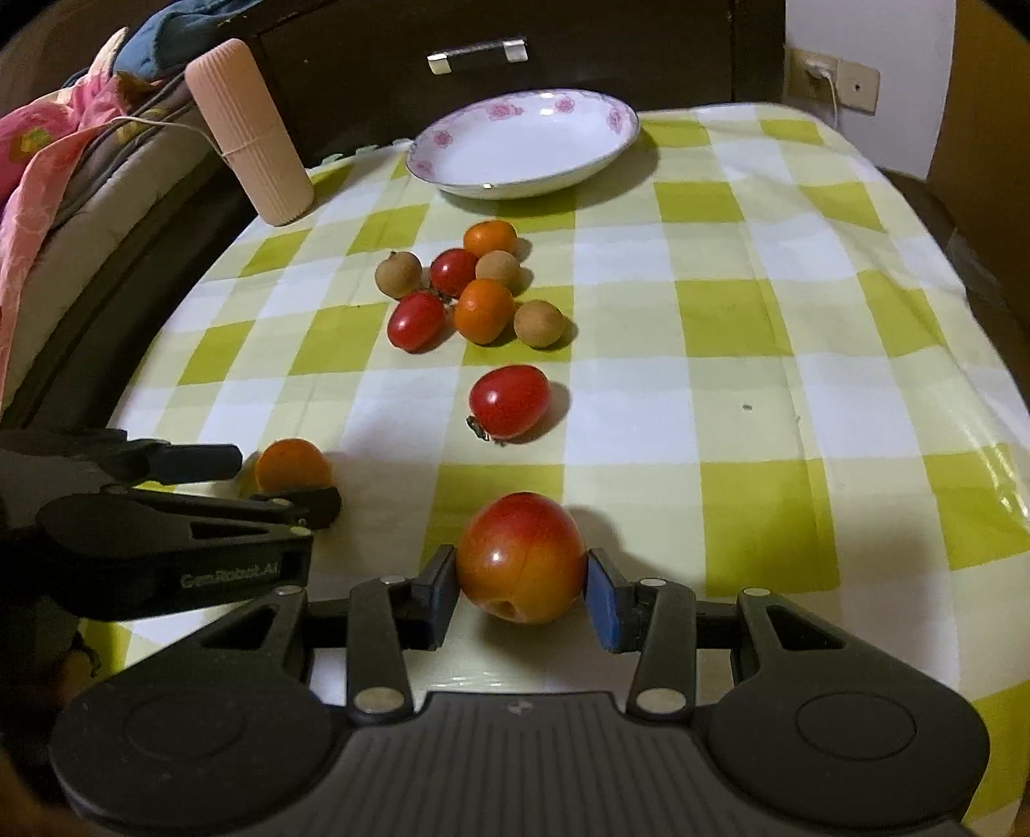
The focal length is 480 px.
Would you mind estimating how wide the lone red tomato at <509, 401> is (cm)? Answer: Around 3.6 centimeters across.
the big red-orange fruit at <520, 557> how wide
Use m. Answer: I'd say 0.038 meters.
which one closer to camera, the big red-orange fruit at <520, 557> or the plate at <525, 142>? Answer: The big red-orange fruit.
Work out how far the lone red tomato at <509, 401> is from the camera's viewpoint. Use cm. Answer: It's 20.2 centimeters away.
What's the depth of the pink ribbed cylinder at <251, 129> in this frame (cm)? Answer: 28.9 centimeters from the camera.
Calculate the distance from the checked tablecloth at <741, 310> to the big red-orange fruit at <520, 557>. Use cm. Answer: Around 18.8 centimeters, point to point.
